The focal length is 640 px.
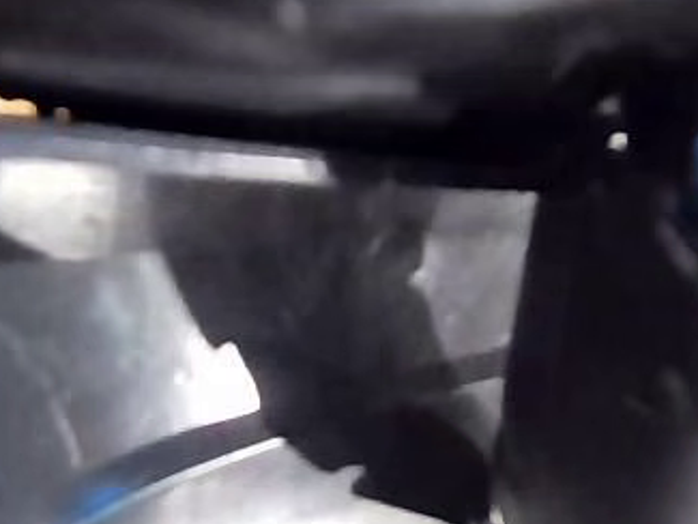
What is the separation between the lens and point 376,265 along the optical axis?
83 millimetres

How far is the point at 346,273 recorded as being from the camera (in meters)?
0.083

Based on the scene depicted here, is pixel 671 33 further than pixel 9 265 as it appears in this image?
No

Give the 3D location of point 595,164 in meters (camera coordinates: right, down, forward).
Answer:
(0.021, -0.008, 0.055)

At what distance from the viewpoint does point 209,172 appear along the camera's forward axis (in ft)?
0.238

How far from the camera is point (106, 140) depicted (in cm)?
6.8

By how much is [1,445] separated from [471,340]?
0.206 ft

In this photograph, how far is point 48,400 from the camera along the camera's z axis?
78 mm

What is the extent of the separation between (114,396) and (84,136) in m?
0.032

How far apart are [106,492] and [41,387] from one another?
0.018 meters

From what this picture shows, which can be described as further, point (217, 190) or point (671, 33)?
point (217, 190)

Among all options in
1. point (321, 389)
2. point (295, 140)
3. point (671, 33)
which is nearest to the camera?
point (671, 33)

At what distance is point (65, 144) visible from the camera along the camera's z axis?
2.63 inches

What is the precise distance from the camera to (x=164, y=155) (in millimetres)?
70

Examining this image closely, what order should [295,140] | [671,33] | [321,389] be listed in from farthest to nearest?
[321,389]
[295,140]
[671,33]

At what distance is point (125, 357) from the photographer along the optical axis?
0.259ft

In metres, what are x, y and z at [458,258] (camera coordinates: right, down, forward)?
(0.015, 0.000, 0.087)

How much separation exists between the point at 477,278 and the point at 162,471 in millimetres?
51

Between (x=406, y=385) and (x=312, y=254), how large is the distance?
2.6cm

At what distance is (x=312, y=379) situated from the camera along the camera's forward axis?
88 millimetres

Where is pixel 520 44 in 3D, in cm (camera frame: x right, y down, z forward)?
(1.3, -1.6, 4.8)

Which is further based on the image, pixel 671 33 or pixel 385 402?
pixel 385 402

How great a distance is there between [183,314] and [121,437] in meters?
0.019
